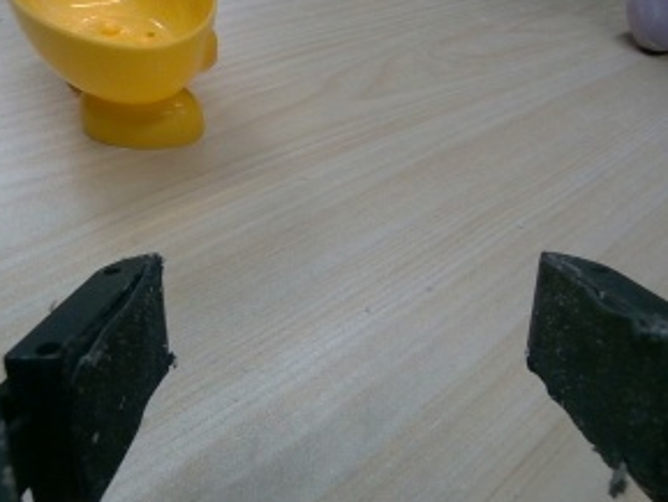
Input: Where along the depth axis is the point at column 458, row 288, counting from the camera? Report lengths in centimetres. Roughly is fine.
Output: About 18 centimetres
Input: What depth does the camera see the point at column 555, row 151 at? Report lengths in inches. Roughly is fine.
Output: About 10 inches
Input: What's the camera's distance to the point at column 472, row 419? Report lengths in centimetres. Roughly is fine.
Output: About 15 centimetres
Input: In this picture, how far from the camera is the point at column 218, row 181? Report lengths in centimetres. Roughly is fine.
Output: About 20 centimetres
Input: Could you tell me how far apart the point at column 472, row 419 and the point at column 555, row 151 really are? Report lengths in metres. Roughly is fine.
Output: About 0.17 metres
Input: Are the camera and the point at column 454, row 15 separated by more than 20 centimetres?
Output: Yep
